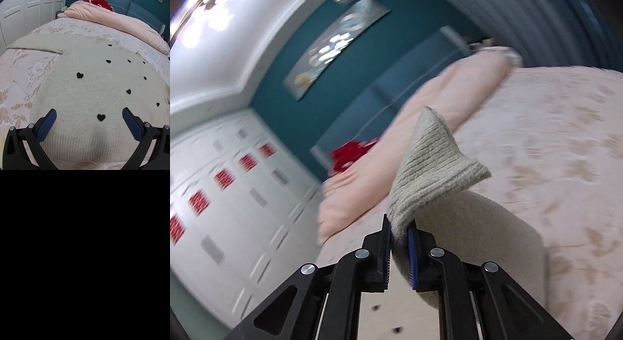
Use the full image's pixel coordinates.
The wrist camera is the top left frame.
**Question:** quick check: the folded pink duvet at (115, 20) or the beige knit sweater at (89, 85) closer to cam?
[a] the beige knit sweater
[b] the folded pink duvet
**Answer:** [a]

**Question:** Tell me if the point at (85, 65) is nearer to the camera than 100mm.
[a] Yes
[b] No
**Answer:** [b]

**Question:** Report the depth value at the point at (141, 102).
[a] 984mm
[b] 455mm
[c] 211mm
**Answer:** [c]

